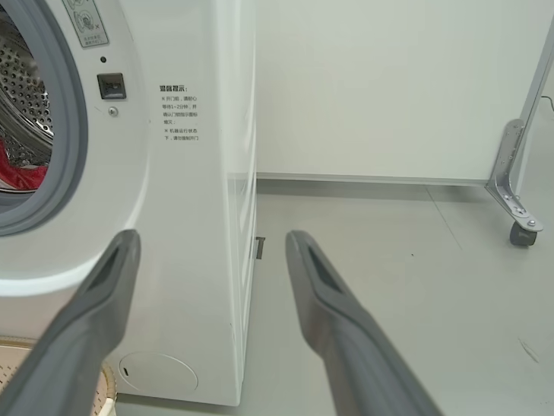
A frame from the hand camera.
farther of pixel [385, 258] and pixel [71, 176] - pixel [385, 258]
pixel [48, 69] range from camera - 239 millimetres
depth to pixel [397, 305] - 628 millimetres
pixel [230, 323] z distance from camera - 356 millimetres
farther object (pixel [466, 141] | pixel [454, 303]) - pixel [466, 141]
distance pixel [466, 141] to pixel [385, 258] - 291 millimetres
